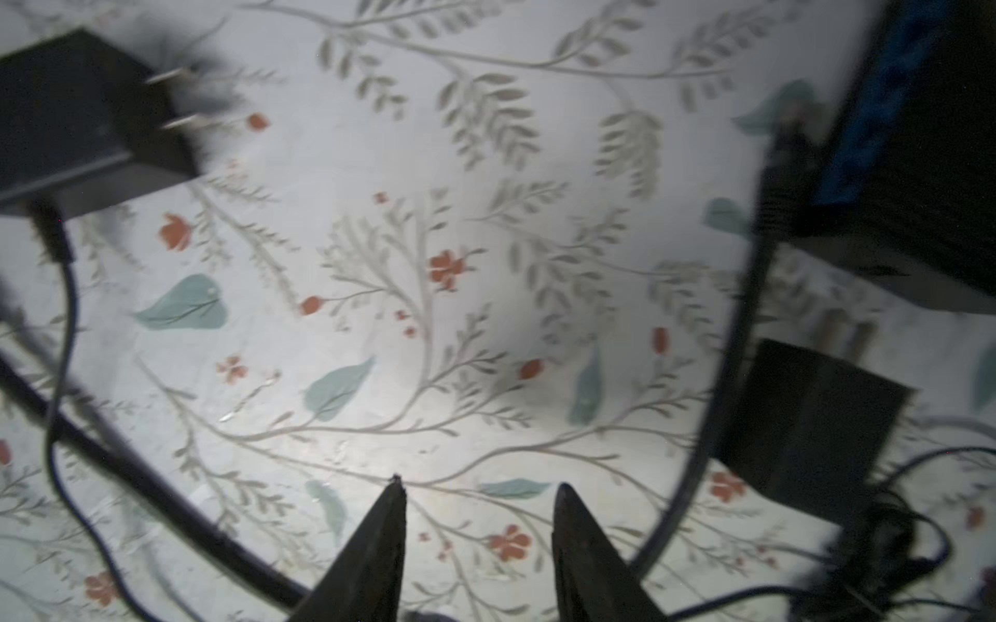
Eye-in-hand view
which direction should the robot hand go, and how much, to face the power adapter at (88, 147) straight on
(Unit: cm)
left: 11.0 centimetres and up: 8.0 centimetres
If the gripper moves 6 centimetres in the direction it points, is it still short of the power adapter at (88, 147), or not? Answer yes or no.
no
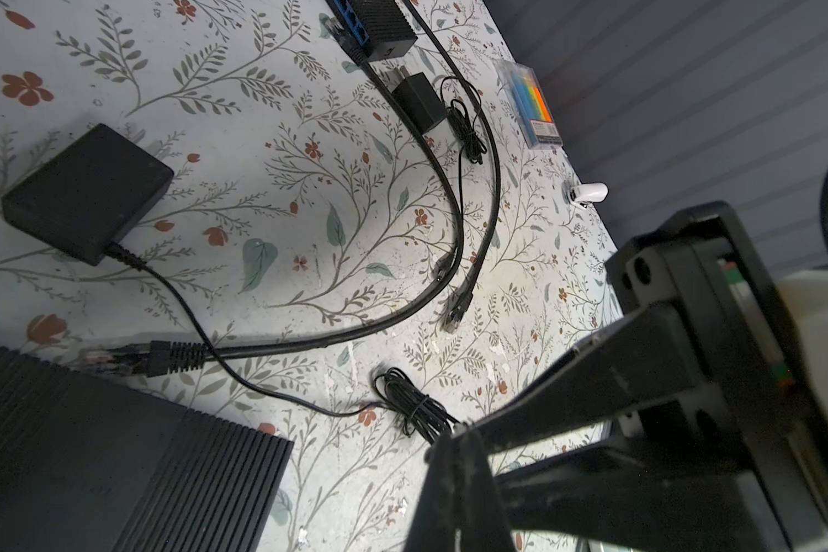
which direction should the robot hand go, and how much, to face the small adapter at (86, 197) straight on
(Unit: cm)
left: 15.8 centimetres and up: 3.2 centimetres
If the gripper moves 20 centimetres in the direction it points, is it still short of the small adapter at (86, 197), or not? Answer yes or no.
no
